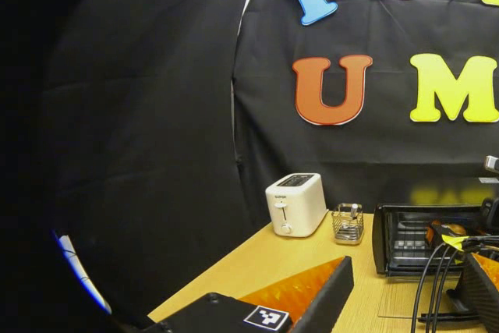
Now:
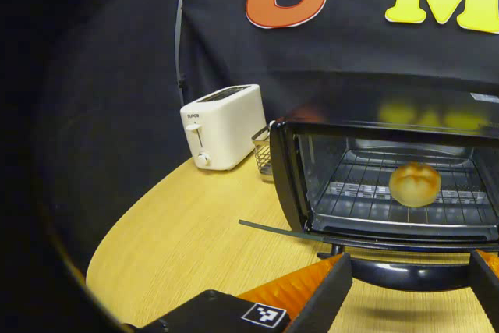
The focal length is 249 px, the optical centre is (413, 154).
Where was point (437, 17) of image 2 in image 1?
[449, 114]
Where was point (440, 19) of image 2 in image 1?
[451, 116]
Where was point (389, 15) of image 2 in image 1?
[413, 116]
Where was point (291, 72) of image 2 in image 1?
[339, 163]
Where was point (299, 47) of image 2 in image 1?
[346, 141]
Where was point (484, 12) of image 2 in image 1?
[483, 105]
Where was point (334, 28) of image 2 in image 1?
[371, 125]
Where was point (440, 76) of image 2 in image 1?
[455, 160]
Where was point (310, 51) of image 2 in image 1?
[355, 145]
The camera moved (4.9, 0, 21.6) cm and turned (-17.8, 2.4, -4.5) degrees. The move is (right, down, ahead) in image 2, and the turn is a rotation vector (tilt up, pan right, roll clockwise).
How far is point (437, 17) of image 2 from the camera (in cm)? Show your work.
Match in image 1: (449, 114)
Lens distortion: too large to triangulate
Depth ≈ 54.8 cm
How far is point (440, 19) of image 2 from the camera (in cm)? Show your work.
Match in image 1: (451, 116)
Lens distortion: too large to triangulate
Depth ≈ 55.1 cm
